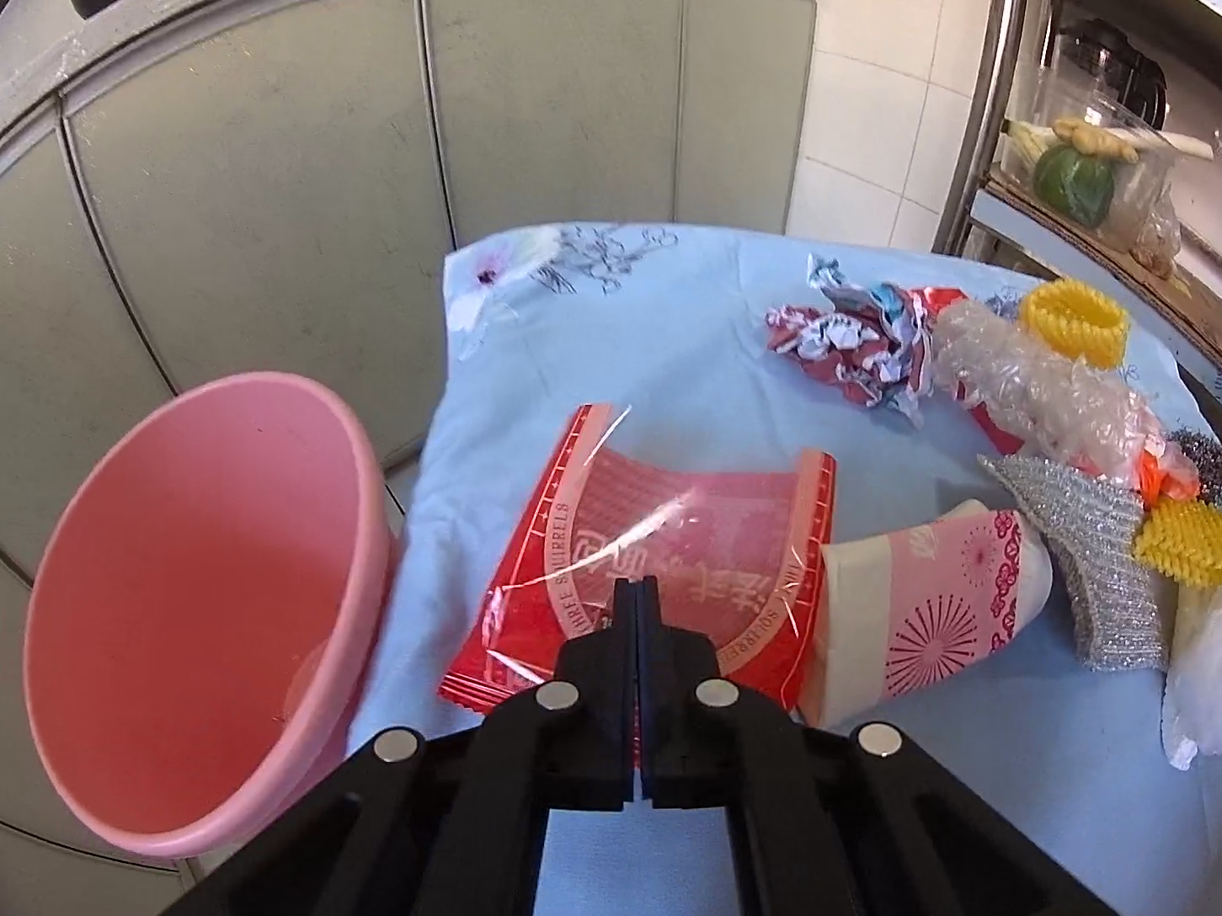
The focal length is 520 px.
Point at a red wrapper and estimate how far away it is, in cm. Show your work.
Position in the image: (731, 547)
Opposite edges: (506, 550), (814, 617)
Apparent size = √((814 - 506)² + (617 - 550)²) = 315 px
True size ≈ 8.0 cm
Distance = focal length · true size / apparent size = 520 · 8.0 / 315 = 13.2 cm
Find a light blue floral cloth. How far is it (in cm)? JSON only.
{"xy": [647, 319], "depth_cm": 24.2}
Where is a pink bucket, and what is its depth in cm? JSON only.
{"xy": [211, 582], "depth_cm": 23.5}
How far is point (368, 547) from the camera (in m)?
0.144
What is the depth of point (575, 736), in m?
0.072
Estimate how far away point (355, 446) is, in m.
0.172
